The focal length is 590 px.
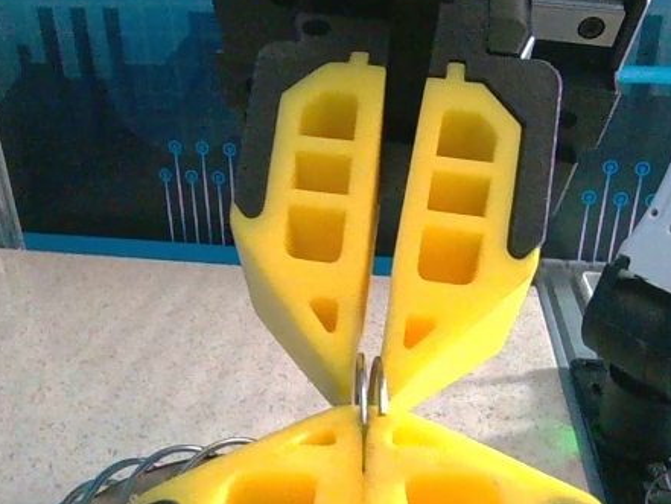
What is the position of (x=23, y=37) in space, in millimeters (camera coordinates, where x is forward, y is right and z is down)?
(727, -385, -265)

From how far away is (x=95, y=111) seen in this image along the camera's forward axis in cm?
75.6

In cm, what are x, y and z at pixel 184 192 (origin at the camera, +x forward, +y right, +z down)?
(78.5, -19.8, -7.9)

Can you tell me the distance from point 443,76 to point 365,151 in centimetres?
2.2

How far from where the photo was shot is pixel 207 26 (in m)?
0.682

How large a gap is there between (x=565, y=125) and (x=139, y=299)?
60.0 centimetres

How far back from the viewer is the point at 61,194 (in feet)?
2.692

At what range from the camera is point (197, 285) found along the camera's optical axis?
0.697 metres

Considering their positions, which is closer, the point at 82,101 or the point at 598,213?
the point at 598,213

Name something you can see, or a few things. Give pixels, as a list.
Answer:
- small split ring (376, 387)

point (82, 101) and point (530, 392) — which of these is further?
point (82, 101)

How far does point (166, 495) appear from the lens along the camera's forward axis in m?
0.067

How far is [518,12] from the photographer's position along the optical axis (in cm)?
11.5

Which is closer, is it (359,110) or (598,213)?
(359,110)

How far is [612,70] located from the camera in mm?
138

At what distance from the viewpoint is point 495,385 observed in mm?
526

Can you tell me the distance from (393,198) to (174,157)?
0.645 m

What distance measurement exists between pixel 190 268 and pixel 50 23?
0.343 m
